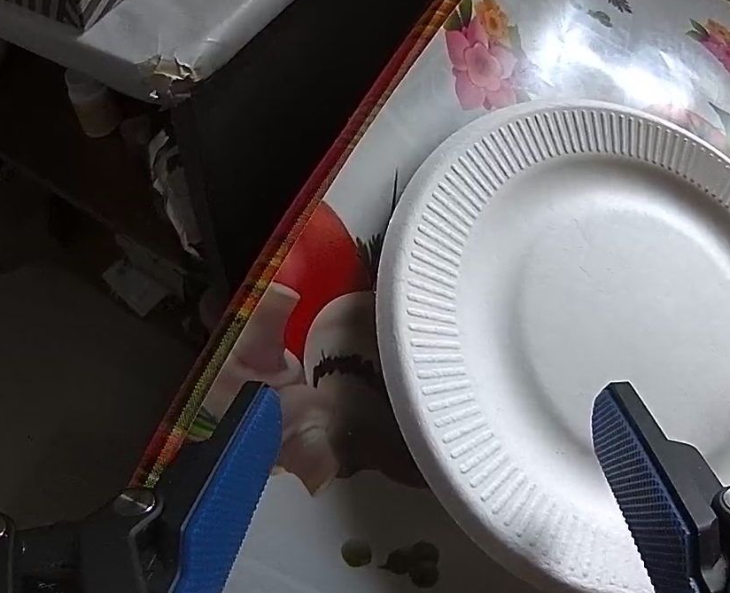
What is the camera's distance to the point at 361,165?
154 millimetres

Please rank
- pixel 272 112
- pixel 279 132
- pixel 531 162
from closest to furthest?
pixel 531 162, pixel 272 112, pixel 279 132

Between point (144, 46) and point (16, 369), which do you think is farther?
point (16, 369)

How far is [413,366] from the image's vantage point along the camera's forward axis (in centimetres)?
13.3

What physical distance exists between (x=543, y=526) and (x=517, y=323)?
0.200 feet

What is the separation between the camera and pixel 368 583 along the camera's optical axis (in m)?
0.127

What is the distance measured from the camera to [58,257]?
80.7 centimetres

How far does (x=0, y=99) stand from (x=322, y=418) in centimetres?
58.9

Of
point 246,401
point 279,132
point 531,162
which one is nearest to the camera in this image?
point 246,401

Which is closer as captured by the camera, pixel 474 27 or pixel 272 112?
pixel 474 27

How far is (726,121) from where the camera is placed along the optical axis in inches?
8.40

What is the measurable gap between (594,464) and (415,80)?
13.2 centimetres

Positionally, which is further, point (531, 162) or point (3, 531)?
point (531, 162)

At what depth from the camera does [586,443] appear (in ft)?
0.479

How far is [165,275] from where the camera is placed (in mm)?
716

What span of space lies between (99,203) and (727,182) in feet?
1.619

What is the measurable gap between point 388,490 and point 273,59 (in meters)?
0.224

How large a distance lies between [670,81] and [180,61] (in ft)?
0.729

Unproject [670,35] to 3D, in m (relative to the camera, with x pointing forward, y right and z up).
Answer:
(0.236, 0.163, 0.141)

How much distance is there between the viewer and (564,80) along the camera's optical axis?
204 mm

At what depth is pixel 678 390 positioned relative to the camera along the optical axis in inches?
6.14

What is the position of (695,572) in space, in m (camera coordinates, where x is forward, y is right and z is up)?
(0.061, 0.046, -0.042)

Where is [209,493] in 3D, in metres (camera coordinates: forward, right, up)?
(0.084, -0.026, -0.033)
